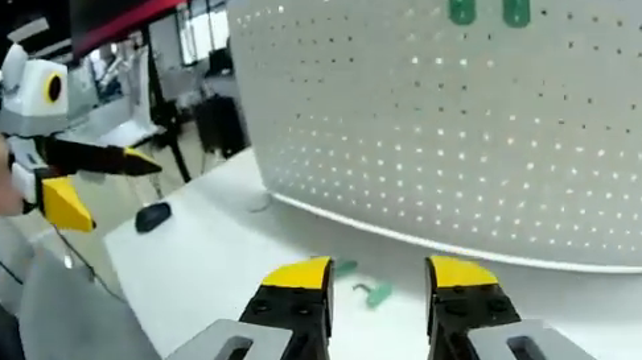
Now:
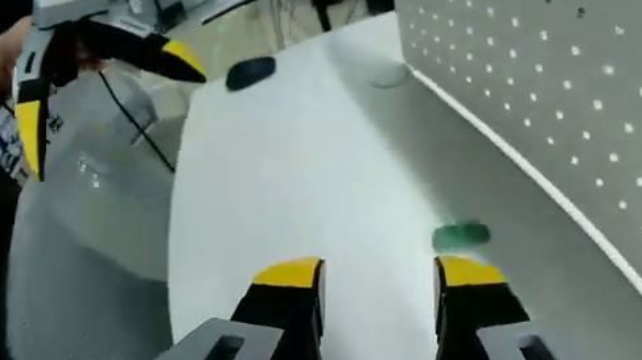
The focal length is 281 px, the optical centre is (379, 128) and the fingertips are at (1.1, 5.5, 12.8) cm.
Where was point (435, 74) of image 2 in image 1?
[297, 193]
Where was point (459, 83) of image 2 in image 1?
[320, 194]
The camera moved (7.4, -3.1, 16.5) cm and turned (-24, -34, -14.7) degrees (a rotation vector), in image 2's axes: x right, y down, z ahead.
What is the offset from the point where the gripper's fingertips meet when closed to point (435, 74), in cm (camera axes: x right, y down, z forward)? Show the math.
Match in image 1: (297, 193)
Lens distortion: too large to triangulate
Estimated depth ≈ 31.8 cm
Right of the camera ≈ 6.5 cm
Down from the camera ≈ -6.3 cm
From the fingertips = (right, down, depth) - fingertips = (6.5, -6.3, 31.8) - (1.1, 5.5, 12.8) = (5.4, -11.8, 19.0) cm
Between the fingers? no
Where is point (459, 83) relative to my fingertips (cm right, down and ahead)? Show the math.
Match in image 1: (320, 194)
Lens distortion: too large to triangulate
Estimated depth ≈ 28.0 cm
Right of the camera ≈ 8.3 cm
Down from the camera ≈ -4.7 cm
From the fingertips = (right, down, depth) - fingertips = (8.3, -4.7, 28.0) - (1.1, 5.5, 12.8) = (7.2, -10.2, 15.2) cm
Between the fingers? no
